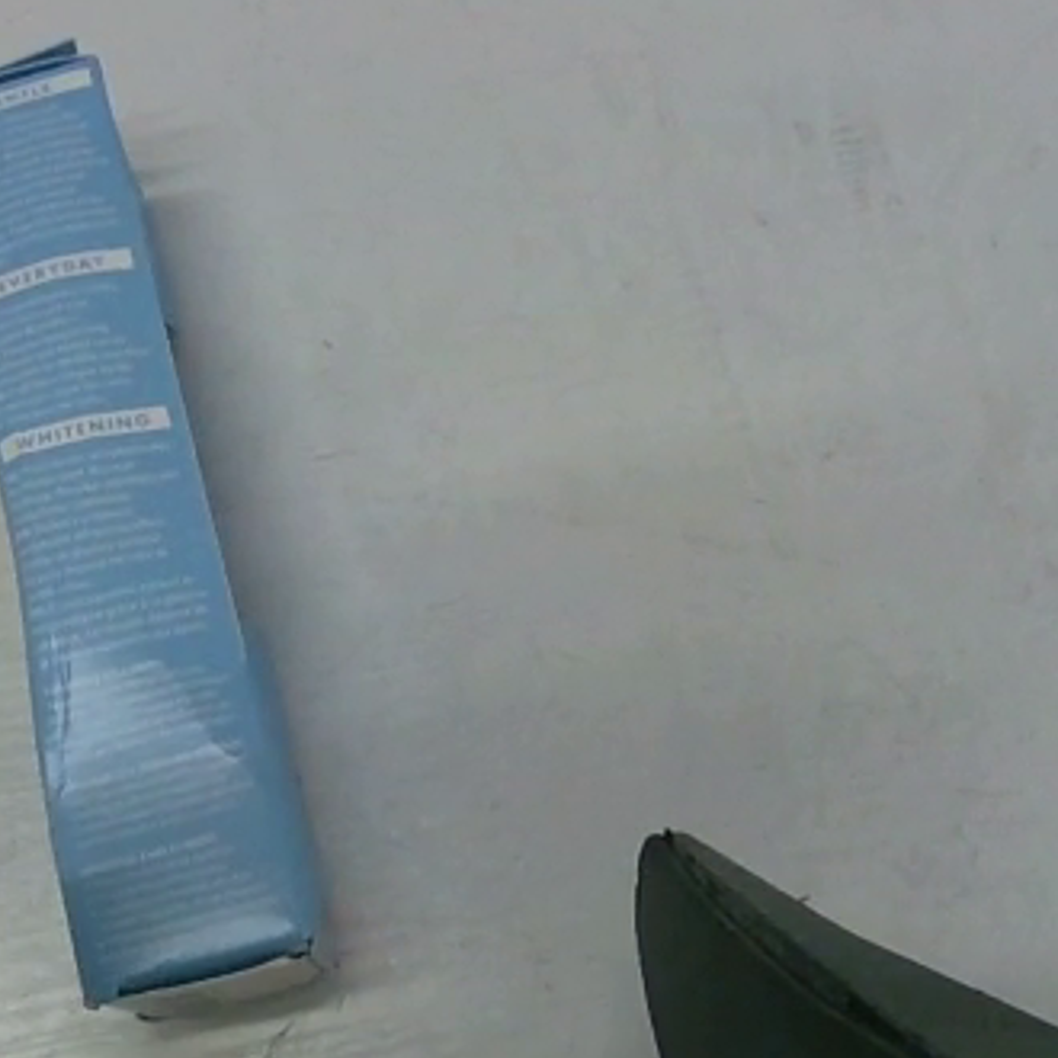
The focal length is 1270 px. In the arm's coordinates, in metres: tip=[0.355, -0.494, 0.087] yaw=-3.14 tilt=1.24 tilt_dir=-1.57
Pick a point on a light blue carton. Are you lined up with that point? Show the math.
Light blue carton: at (184, 857)
Going straight down, the gripper lands at: (312, 902)
Offset right in the image ~ -0.018 m
Offset up in the image ~ 0.005 m
Image right, in the arm's axes = (cos(yaw), sin(yaw)) = (cos(-3.14), sin(-3.14)) = (-1.000, -0.002)
Image up, in the arm's axes = (-sin(yaw), cos(yaw)) = (0.002, -1.000)
Move = offset right * image right + offset up * image up = -0.018 * (-1.000, -0.002) + 0.005 * (0.002, -1.000) = (0.018, -0.005) m
Goal = tip + move = (0.355, -0.494) + (0.018, -0.005) = (0.373, -0.499) m
Distance to move = sqrt(0.018**2 + (-0.005)**2) = 0.019 m
Lined up (within 0.02 m)? 0.019 < 0.02, so yes
